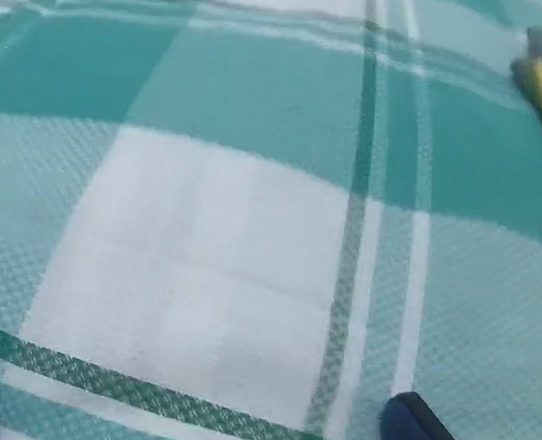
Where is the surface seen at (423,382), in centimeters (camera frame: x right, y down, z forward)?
(3.6, 3.5, 9.8)

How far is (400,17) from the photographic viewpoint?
0.21 metres

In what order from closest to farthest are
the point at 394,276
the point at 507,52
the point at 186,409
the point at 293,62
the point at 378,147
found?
the point at 186,409
the point at 394,276
the point at 378,147
the point at 293,62
the point at 507,52

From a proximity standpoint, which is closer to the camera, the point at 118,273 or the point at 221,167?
the point at 118,273

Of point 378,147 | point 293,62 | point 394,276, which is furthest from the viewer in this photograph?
point 293,62

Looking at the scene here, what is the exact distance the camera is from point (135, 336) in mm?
95

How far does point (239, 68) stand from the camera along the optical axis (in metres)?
0.16

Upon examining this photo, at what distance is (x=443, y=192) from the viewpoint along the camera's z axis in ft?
0.45

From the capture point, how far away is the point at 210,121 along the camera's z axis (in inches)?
5.62

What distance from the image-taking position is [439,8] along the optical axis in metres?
0.23

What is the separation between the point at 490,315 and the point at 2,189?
137 millimetres

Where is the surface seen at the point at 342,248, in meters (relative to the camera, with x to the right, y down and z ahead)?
(0.018, 0.007, 0.118)

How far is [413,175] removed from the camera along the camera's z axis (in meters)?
0.14

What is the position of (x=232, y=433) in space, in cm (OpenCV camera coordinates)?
(-0.6, 4.2, 8.5)

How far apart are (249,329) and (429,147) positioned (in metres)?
0.09

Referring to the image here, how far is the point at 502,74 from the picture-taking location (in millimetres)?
189

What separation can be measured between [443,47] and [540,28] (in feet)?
0.37

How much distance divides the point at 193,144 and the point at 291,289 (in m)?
0.05

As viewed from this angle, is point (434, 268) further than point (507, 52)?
No

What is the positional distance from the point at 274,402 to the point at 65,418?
0.04 m

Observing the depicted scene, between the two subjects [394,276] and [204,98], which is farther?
[204,98]

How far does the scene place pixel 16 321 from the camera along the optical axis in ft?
0.30

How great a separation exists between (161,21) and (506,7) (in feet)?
0.71
